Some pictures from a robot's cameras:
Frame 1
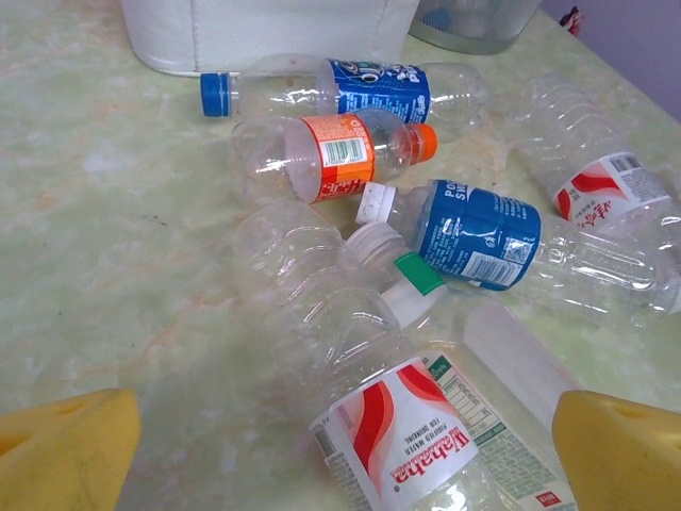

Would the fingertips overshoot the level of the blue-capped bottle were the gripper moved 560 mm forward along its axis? yep
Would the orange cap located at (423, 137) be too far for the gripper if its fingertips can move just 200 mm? yep
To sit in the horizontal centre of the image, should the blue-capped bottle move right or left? left
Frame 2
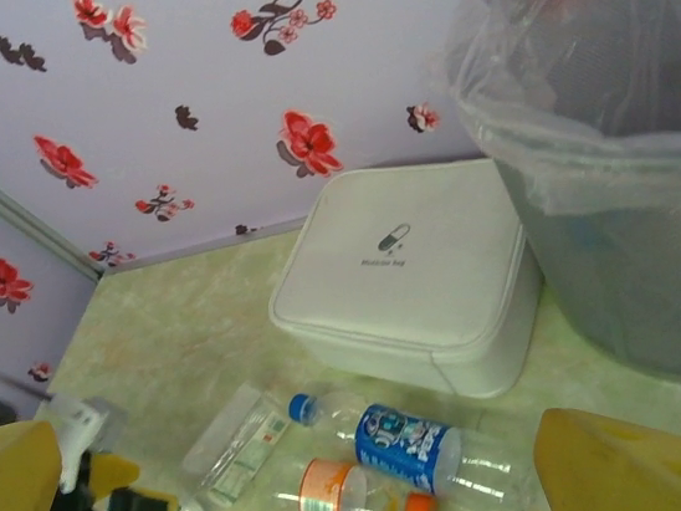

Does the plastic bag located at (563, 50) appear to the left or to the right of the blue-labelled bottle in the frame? right
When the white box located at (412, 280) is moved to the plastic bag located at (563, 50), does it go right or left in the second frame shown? right
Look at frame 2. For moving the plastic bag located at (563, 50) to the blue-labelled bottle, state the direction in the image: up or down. down
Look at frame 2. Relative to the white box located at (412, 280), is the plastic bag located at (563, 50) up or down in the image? up
